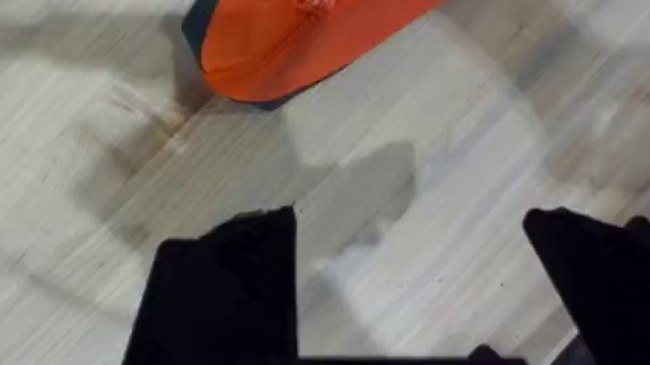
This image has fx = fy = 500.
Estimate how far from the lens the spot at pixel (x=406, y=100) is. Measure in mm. 357 millimeters
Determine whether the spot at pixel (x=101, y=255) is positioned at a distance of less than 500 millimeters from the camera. yes
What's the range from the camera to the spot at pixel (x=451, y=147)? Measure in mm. 375 millimeters
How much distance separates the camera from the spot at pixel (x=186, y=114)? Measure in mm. 310 millimeters
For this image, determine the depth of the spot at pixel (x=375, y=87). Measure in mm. 348 millimeters
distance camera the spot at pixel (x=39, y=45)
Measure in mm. 277 millimeters
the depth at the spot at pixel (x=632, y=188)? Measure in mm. 439 millimeters
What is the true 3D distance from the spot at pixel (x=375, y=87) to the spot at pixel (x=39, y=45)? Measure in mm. 210 millimeters
